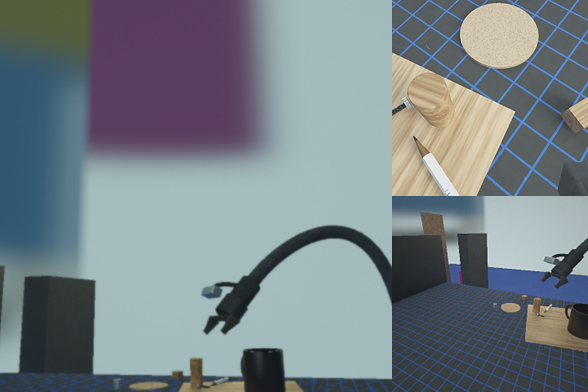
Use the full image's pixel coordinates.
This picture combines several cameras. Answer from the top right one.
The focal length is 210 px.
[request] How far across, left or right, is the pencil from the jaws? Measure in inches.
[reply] Best guess: 0.6 in to the left.
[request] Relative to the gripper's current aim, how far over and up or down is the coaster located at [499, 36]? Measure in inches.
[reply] Correction is 2.0 in to the right and 1.2 in up.
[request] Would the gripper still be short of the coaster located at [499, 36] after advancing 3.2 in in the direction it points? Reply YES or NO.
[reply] YES.
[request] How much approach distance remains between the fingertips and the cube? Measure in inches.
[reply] About 4.1 in along the axis.
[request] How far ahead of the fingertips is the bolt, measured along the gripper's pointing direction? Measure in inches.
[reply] Looks like 5.0 in.
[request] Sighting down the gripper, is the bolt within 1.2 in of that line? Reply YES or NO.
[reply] NO.
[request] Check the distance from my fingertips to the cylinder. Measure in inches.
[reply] My estimate: 3.1 in.
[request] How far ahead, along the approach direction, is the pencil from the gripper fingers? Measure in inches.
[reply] Roughly 3.3 in ahead of the tips.
